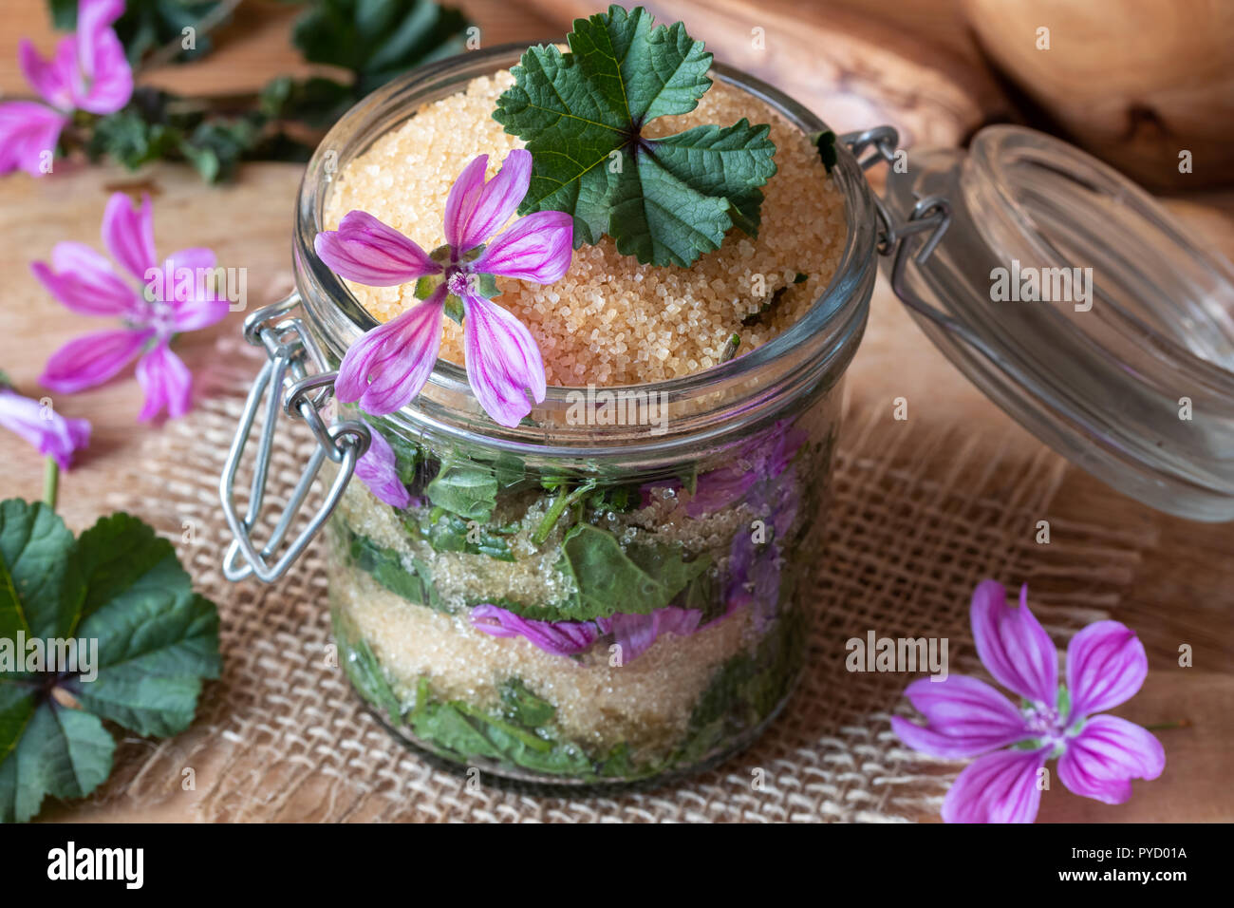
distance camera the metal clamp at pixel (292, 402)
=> Approximately 0.324 metres.
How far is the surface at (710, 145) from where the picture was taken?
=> Approximately 0.322 metres.
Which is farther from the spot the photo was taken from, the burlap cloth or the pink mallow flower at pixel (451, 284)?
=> The burlap cloth.
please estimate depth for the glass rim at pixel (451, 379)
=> Approximately 0.310 metres.
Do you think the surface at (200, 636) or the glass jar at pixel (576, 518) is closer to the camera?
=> The glass jar at pixel (576, 518).
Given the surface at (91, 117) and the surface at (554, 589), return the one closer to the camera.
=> The surface at (554, 589).
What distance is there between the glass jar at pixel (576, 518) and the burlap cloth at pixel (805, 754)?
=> Approximately 0.086 metres.
